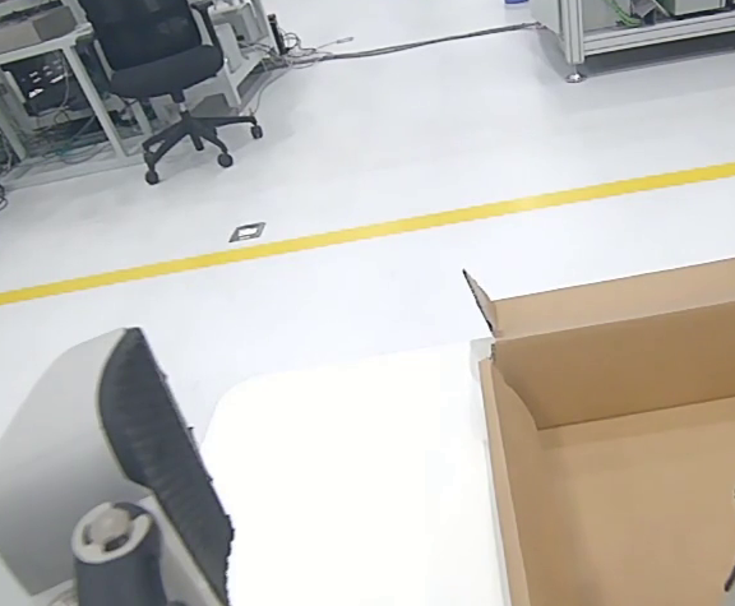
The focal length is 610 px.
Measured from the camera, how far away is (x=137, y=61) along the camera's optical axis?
3034 millimetres

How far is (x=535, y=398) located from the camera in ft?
1.239

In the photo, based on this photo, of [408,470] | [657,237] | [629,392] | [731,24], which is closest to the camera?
[629,392]

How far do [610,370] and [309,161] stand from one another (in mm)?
2567

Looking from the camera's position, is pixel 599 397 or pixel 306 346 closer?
pixel 599 397

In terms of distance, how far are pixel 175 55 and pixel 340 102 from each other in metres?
0.808

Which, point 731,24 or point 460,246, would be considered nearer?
point 460,246

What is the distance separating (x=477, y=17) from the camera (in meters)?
4.015

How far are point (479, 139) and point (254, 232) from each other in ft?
3.237

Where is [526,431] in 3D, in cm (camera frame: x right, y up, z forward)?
(9.4, -7.6, 34.9)

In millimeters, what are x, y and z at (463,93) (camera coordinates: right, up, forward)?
(470, 1017, 3017)

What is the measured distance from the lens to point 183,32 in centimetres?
303.4

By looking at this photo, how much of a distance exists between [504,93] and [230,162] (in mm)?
1322

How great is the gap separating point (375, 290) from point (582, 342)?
1.512 metres

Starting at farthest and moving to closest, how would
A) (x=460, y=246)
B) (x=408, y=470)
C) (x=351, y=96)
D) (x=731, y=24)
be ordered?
(x=351, y=96) → (x=731, y=24) → (x=460, y=246) → (x=408, y=470)

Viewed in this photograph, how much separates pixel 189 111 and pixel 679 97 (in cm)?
224.1

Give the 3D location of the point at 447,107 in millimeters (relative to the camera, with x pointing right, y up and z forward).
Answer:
(379, 920, 2939)

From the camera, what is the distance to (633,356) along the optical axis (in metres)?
0.363

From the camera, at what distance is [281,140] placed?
3.101 m

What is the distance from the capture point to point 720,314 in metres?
0.349

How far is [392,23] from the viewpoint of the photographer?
433.5 cm

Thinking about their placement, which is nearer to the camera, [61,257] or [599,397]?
[599,397]

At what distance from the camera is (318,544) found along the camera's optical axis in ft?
1.213
